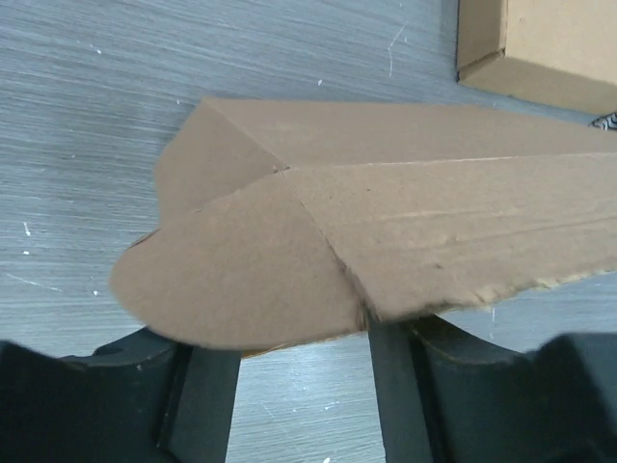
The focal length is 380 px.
closest to lens, pixel x=415, y=241 or pixel x=556, y=75 = pixel x=415, y=241
pixel x=156, y=149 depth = 12.1in
depth of pixel x=547, y=196 = 6.1in
camera depth of pixel x=408, y=243 = 4.5in
camera-to-pixel x=114, y=144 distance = 11.6in
measured depth of pixel x=371, y=206 = 5.1in
distance pixel x=156, y=149 to pixel x=547, y=196 = 10.8in
